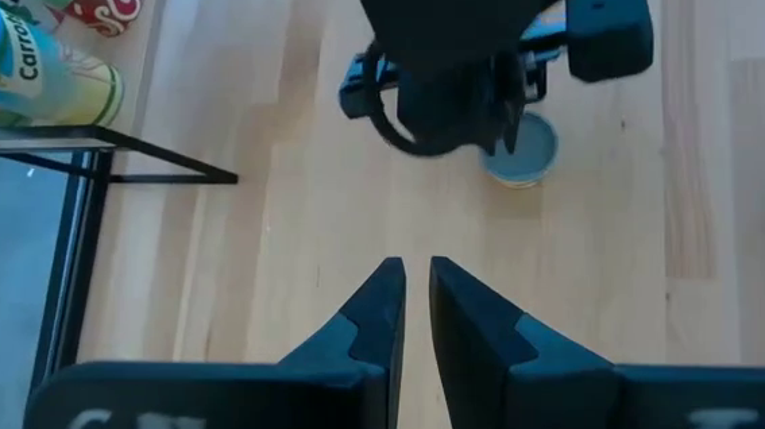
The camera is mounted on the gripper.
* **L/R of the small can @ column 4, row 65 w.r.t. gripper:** Left
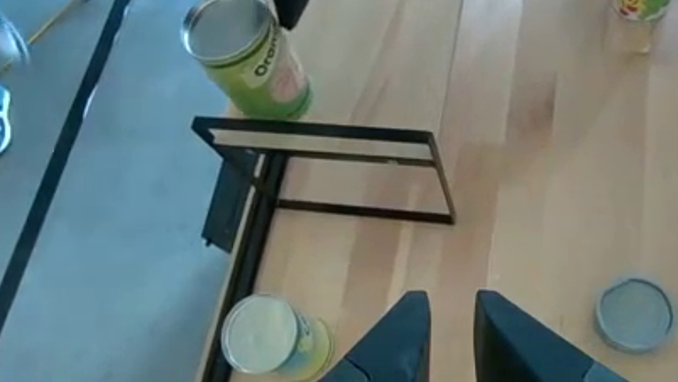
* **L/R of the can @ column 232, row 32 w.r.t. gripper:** Left
